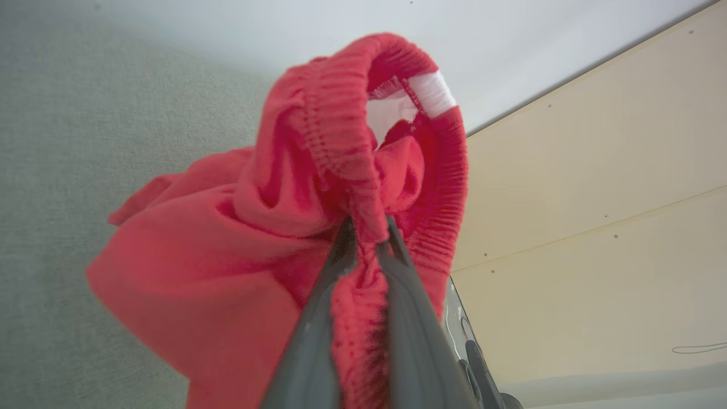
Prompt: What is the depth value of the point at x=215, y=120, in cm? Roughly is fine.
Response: ~33 cm

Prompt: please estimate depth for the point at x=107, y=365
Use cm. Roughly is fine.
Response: ~17 cm

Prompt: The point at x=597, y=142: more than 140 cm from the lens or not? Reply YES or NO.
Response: NO

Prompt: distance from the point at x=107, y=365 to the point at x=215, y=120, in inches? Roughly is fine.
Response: ~11 in

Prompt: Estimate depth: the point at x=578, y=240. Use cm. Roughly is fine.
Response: ~73 cm

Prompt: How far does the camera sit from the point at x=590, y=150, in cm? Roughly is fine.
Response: ~68 cm

